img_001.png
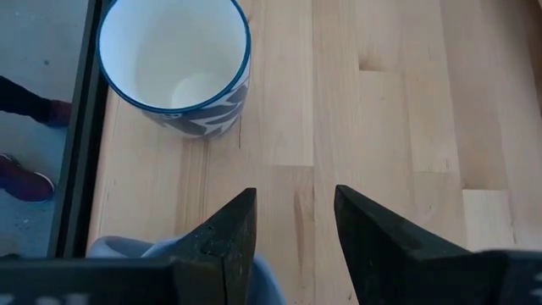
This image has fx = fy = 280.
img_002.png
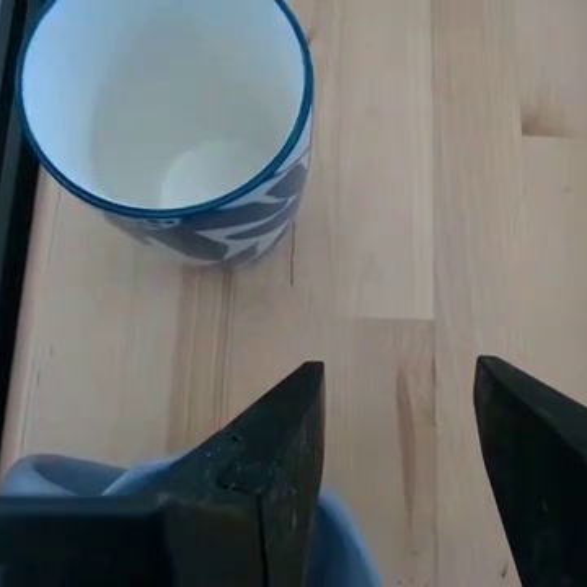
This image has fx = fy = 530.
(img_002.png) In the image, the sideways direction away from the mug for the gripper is right.
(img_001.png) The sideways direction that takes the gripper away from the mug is right.
